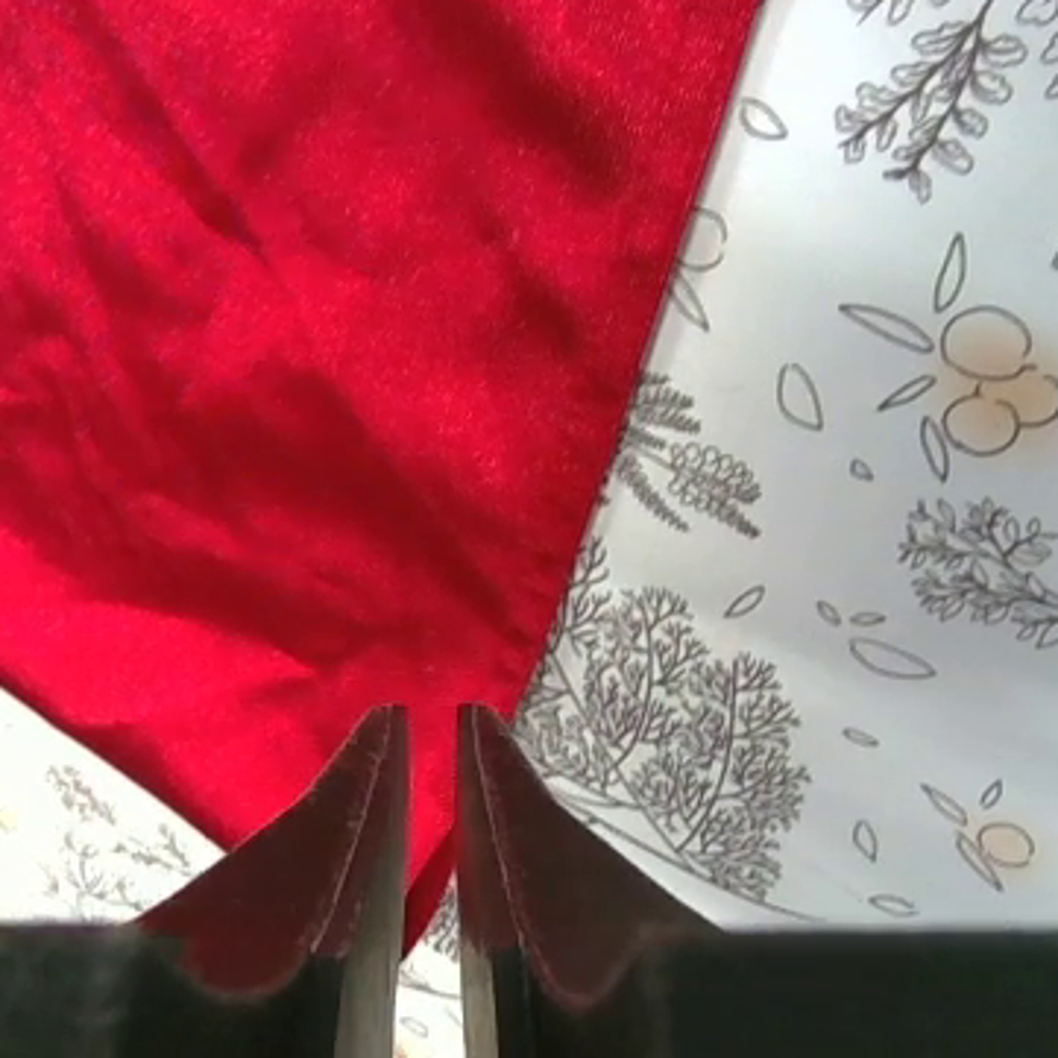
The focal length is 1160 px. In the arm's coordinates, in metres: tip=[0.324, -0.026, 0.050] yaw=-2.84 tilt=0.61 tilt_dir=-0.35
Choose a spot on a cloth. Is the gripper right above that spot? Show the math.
Cloth: pixel (150, 262)
Where the gripper would land: (559, 597)
Error right in the image ≈ -0.076 m
Error up in the image ≈ 0.043 m
Image right, in the arm's axes = (cos(yaw), sin(yaw)) = (cos(-2.84), sin(-2.84)) = (-0.955, -0.297)
Image up, in the arm's axes = (-sin(yaw), cos(yaw)) = (0.297, -0.955)
Move = error right × image right + error up × image up = -0.076 × (-0.955, -0.297) + 0.043 × (0.297, -0.955) = (0.085, -0.018) m
New position = tip + move = (0.324, -0.026) + (0.085, -0.018) = (0.409, -0.044) m
Length of the move = √(0.085² + (-0.018)²) = 0.087 m
Lined up (within 0.02 m)? 0.087 ≥ 0.02, so no
